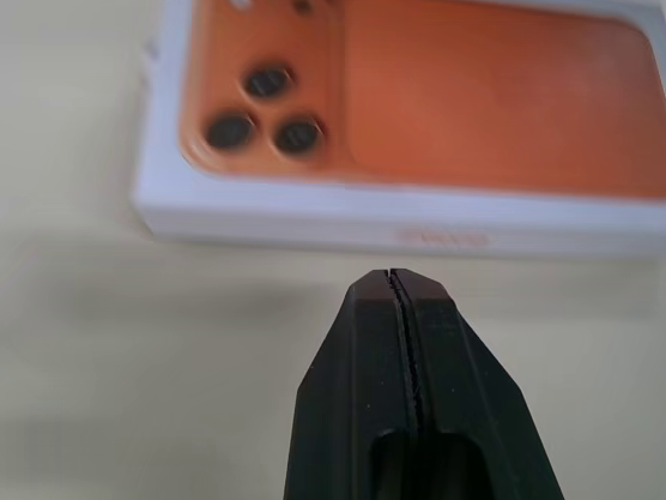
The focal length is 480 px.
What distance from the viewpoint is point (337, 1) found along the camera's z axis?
0.472 feet

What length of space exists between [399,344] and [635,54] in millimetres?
151

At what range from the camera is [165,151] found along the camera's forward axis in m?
0.127

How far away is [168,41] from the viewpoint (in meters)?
0.134

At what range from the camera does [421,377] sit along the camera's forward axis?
6.4 cm

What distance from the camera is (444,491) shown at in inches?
2.40

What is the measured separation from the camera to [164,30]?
5.31 inches

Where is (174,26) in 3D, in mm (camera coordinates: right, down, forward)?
(-46, -64, 135)

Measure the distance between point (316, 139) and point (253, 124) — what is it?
0.018m

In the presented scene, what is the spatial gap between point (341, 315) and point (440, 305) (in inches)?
0.62

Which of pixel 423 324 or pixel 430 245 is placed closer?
pixel 423 324

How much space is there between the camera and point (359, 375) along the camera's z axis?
64mm

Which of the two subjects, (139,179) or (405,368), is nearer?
(405,368)

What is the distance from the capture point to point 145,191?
12.4 centimetres

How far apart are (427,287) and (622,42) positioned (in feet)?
0.449

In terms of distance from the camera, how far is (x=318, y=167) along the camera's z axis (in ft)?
0.428

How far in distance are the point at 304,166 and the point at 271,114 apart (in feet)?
0.059

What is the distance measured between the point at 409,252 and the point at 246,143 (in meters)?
0.060

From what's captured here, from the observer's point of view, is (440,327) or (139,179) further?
(139,179)

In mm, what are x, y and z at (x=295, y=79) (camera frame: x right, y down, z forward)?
(-11, -49, 136)

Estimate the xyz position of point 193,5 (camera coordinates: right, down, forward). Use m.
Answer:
(-0.041, -0.072, 0.137)
